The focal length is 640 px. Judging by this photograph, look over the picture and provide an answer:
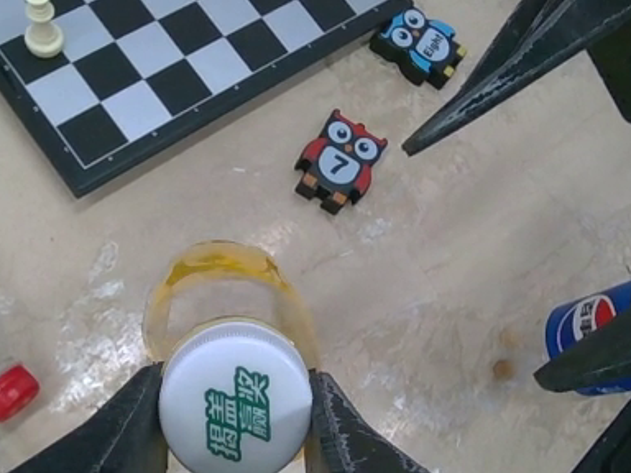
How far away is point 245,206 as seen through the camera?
1.512 ft

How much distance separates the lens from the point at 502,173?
53.5cm

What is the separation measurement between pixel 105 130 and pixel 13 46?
0.086m

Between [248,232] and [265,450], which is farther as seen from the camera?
[248,232]

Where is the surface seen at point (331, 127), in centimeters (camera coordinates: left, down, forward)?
(-1.1, -8.0, 48.1)

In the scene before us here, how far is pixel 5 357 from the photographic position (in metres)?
0.351

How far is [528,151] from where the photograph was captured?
1.803 ft

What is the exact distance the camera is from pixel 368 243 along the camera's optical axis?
18.85 inches

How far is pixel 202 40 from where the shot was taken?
1.549ft

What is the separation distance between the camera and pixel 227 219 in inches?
17.87

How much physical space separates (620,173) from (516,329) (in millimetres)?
184

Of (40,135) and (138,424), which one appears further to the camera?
(40,135)

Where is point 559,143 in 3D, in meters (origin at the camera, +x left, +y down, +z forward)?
(-0.206, -0.078, 0.562)

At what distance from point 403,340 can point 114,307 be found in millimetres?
203

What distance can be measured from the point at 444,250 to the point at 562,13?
12.81 inches

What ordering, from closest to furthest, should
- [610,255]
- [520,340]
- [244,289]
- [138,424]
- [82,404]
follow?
1. [138,424]
2. [244,289]
3. [82,404]
4. [520,340]
5. [610,255]

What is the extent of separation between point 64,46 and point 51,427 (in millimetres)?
257

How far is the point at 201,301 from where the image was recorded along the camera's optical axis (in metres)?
0.153

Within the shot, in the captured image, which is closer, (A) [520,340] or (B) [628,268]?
(A) [520,340]

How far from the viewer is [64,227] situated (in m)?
0.419

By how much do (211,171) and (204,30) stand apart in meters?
0.106

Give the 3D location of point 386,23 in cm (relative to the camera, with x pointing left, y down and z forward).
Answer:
(-5.7, -17.1, 53.2)

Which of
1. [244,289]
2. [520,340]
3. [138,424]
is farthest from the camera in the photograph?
[520,340]
